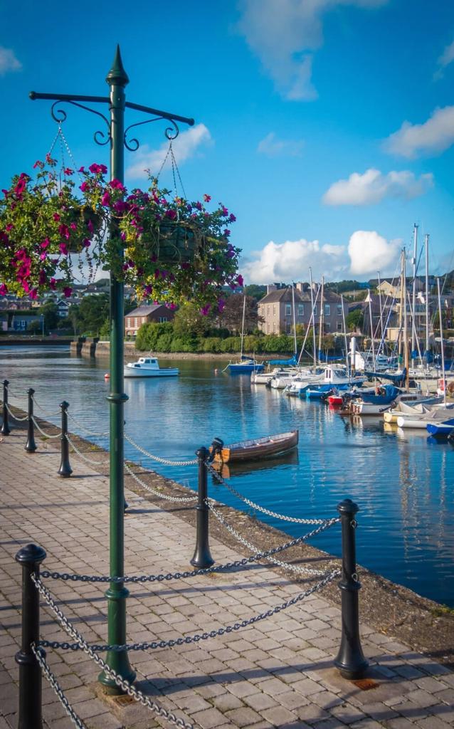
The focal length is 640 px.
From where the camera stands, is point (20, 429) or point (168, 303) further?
point (20, 429)

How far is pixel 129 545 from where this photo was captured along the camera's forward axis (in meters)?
8.34

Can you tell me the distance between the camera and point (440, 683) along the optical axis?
16.2 ft

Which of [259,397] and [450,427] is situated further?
[259,397]

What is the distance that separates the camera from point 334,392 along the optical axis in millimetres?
45750

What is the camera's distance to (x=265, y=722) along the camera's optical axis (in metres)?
4.44

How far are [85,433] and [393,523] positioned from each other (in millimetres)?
17272

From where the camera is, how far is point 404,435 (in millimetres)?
32031

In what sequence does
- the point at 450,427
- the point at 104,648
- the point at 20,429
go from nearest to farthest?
the point at 104,648 → the point at 20,429 → the point at 450,427

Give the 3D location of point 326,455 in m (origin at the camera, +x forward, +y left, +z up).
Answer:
(26.53, -4.09, -3.77)

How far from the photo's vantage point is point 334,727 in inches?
172

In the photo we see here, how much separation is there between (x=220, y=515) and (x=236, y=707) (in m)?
3.30

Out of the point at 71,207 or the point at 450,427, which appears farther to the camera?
the point at 450,427

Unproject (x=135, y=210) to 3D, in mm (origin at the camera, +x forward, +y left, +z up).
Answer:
(4902, 697, 1174)

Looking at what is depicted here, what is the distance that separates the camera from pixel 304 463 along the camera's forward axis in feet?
81.1

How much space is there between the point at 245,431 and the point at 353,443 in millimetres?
5836

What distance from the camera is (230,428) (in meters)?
33.5

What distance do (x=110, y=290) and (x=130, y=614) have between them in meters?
3.23

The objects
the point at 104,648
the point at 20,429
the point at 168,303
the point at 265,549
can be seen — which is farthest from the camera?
the point at 20,429

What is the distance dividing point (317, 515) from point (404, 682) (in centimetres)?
1217

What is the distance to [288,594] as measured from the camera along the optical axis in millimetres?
6707

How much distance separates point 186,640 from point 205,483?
297cm

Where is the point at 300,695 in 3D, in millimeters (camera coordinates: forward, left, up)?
(4777, -547, -2454)
